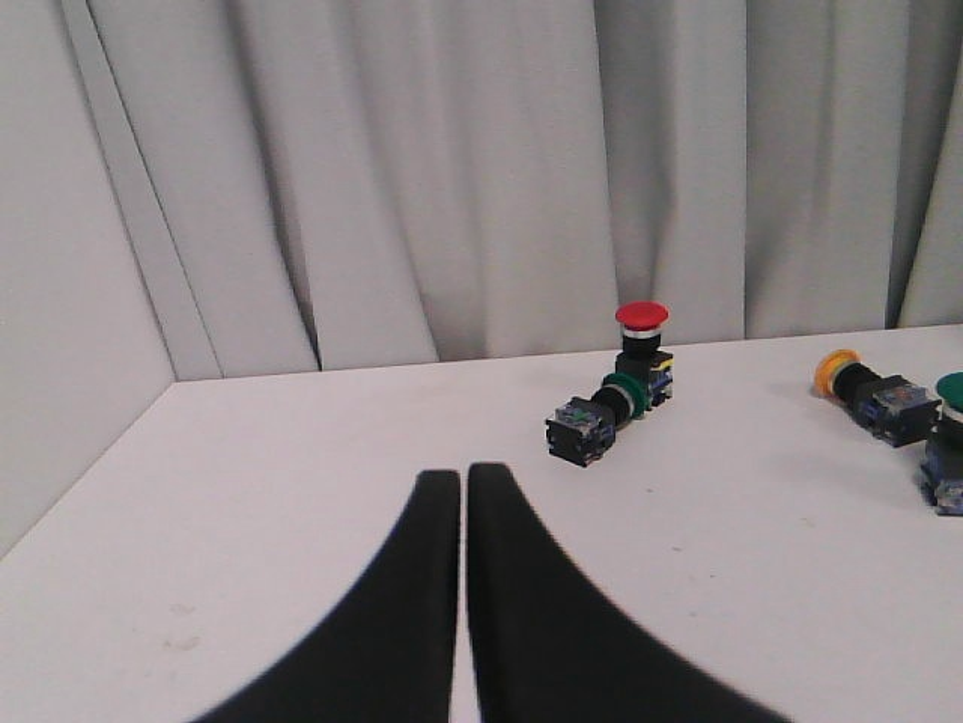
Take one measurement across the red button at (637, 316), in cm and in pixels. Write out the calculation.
Actual span ≈ 3.8 cm
Edges: (616, 316), (667, 316)
Span in the image = 667 - 616 = 51 px
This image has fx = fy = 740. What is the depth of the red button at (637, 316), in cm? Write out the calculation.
Distance from the camera = focal length * actual span / span in the image = 740 * 3.8 / 51 = 55.1 cm
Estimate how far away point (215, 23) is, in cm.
58.0
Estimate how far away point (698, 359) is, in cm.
64.4
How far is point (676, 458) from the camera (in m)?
0.510
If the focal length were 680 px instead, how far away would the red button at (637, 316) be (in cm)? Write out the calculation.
Distance from the camera = focal length * actual span / span in the image = 680 * 3.8 / 51 = 50.7 cm
